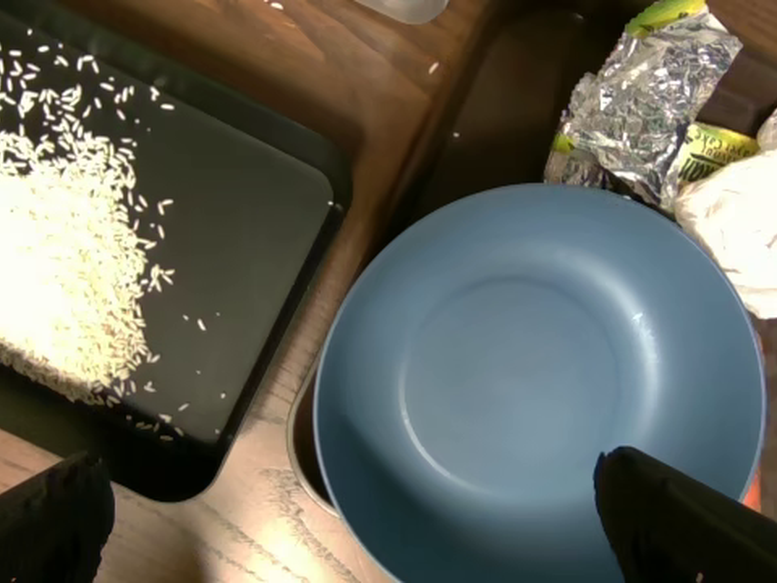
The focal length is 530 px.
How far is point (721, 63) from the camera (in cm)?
21.8
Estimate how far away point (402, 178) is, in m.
0.274
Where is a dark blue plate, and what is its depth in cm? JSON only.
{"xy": [543, 340], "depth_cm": 27.7}
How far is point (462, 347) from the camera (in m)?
0.276
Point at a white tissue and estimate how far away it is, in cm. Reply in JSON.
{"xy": [732, 208], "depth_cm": 24.5}
